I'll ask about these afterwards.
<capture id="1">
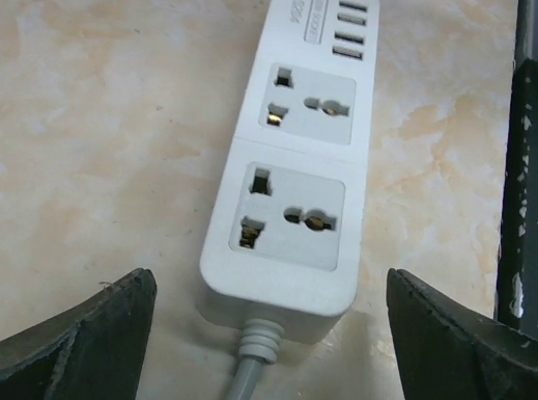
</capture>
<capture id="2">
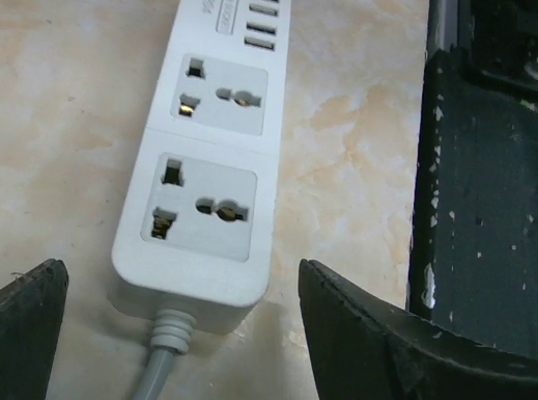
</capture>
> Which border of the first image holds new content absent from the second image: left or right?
left
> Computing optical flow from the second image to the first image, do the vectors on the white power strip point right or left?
right
